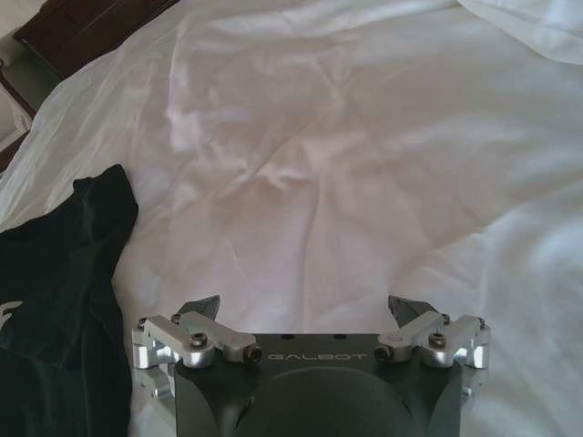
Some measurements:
The distance between the camera and the spot at (x=205, y=137) comes out to 0.47 metres.
In this image, the depth of the spot at (x=367, y=220) is roughly 0.25 metres.
From the spot at (x=539, y=80) to the spot at (x=205, y=137) it is 0.36 metres.
The spot at (x=282, y=91) is farther from the camera than the spot at (x=313, y=215) by 0.16 metres.
